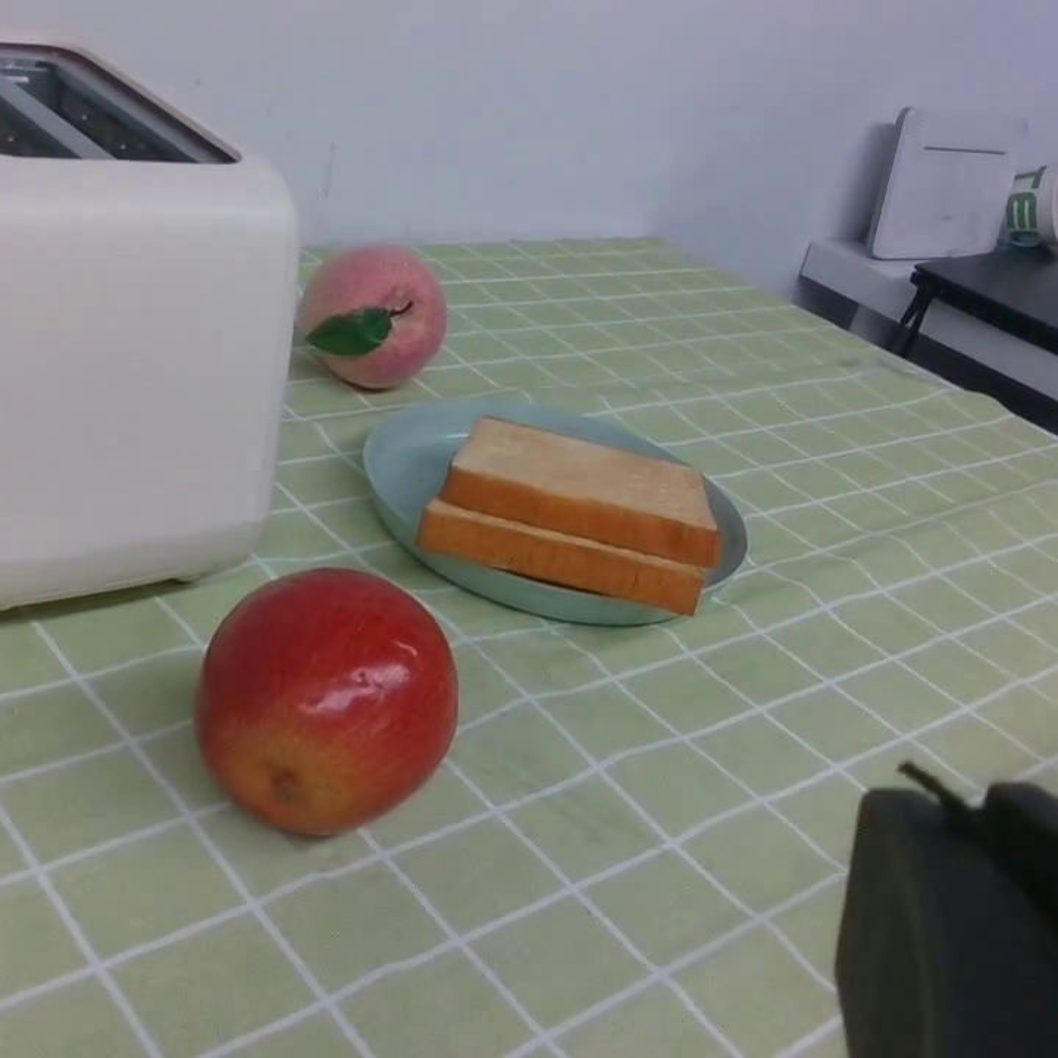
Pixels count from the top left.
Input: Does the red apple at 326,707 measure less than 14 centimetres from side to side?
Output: Yes
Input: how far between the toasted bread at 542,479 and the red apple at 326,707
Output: 21.1 centimetres
